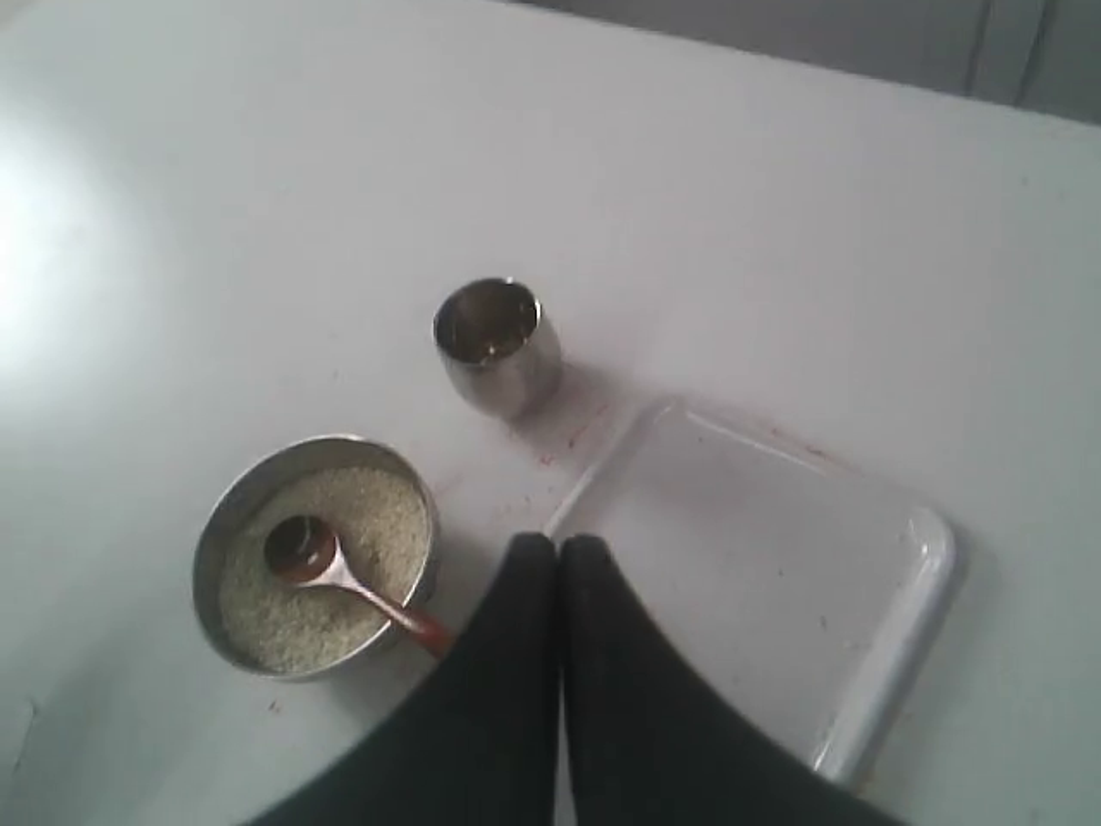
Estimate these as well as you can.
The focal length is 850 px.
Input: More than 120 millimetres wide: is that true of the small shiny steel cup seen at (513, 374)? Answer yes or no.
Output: no
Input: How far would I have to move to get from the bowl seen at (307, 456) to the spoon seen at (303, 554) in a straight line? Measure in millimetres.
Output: 61 millimetres
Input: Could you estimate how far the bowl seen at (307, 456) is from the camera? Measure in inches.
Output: 20.6 inches
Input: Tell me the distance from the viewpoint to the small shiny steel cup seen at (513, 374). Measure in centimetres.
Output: 52.3 centimetres
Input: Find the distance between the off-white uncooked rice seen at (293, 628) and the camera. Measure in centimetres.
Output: 46.9 centimetres
